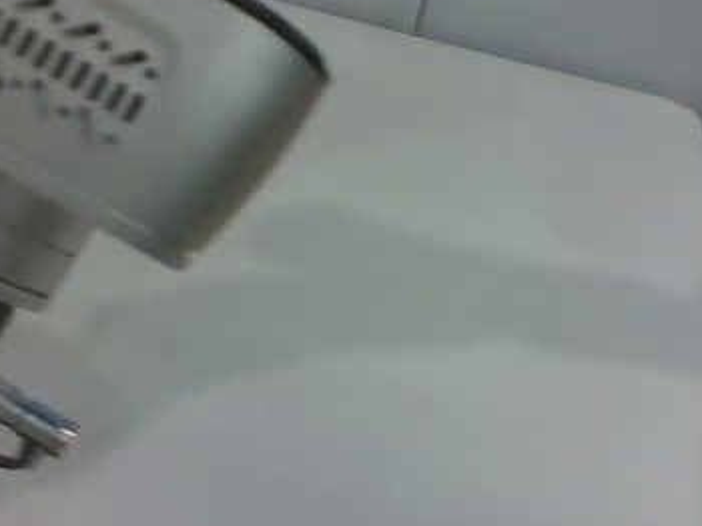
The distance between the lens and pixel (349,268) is 58.5 centimetres.
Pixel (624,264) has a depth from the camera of 65.0 centimetres.
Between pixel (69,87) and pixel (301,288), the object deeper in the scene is pixel (301,288).
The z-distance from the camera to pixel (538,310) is 59.0 centimetres.
